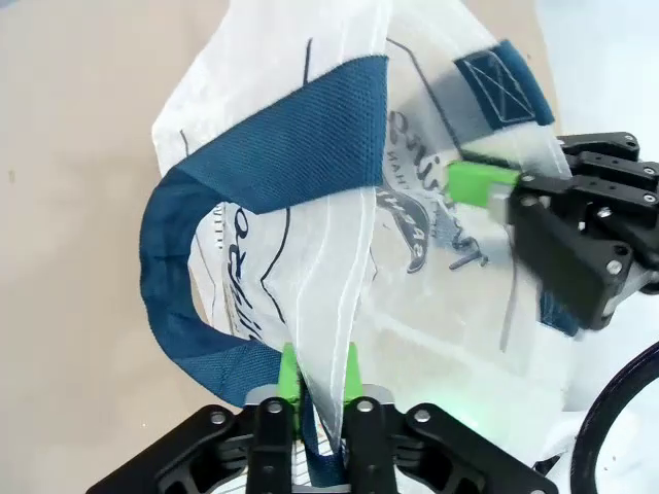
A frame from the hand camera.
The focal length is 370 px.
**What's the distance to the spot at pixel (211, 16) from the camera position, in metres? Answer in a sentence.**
The estimated depth of the spot at pixel (211, 16) from the camera is 0.31 m.

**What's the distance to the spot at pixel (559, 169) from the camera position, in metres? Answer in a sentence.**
The estimated depth of the spot at pixel (559, 169) from the camera is 0.15 m.

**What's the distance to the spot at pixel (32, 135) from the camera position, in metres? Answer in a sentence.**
The estimated depth of the spot at pixel (32, 135) from the camera is 0.26 m.

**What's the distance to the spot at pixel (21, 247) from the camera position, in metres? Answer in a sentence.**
The estimated depth of the spot at pixel (21, 247) from the camera is 0.27 m.

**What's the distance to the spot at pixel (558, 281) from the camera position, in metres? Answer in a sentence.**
The estimated depth of the spot at pixel (558, 281) from the camera is 0.13 m.

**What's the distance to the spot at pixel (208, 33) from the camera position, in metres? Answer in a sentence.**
The estimated depth of the spot at pixel (208, 33) from the camera is 0.32 m.

